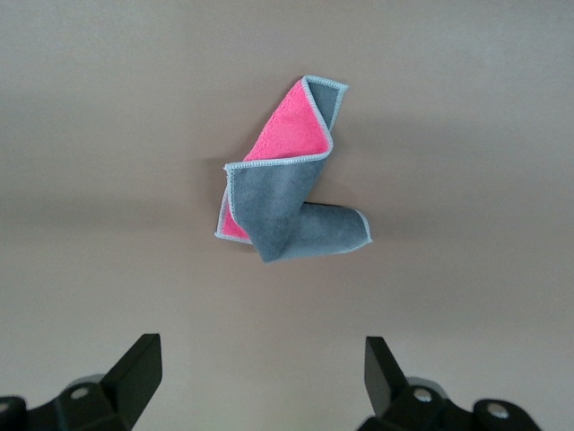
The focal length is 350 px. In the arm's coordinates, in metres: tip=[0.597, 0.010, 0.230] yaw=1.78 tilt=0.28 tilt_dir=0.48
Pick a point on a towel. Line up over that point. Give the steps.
Towel: pixel (265, 213)
Where the gripper would land: (260, 209)
Error right in the image ~ 0.005 m
Error up in the image ~ -0.004 m
Image right, in the arm's axes = (cos(yaw), sin(yaw)) = (cos(1.78), sin(1.78)) = (-0.208, 0.978)
Image up, in the arm's axes = (-sin(yaw), cos(yaw)) = (-0.978, -0.208)
Move = error right * image right + error up * image up = 0.005 * (-0.208, 0.978) + (-0.004) * (-0.978, -0.208) = (0.003, 0.006) m
Goal = tip + move = (0.597, 0.010) + (0.003, 0.006) = (0.600, 0.016) m
Length of the move = sqrt(0.003**2 + 0.006**2) = 0.007 m
Lined up before the move (within 0.02 m)? 0.007 < 0.02, so yes
